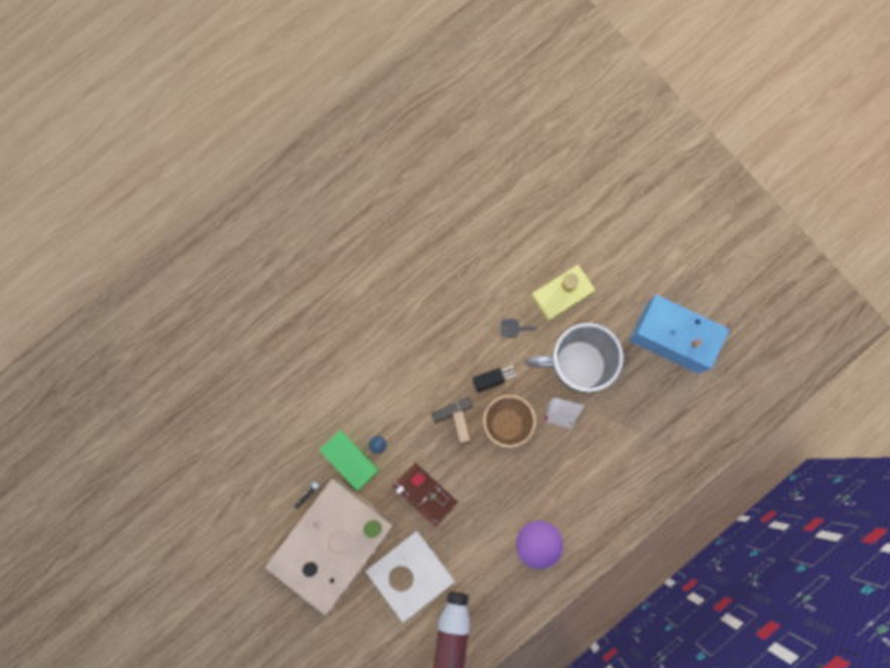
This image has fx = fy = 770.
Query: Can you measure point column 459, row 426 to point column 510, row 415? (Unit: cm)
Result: 13
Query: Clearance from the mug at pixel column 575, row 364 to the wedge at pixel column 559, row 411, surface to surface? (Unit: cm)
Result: 2
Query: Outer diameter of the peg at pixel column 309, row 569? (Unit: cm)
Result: 2
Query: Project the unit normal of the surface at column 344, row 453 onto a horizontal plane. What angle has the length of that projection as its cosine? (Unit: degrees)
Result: 90
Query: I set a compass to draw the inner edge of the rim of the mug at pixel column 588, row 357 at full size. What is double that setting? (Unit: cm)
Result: 9
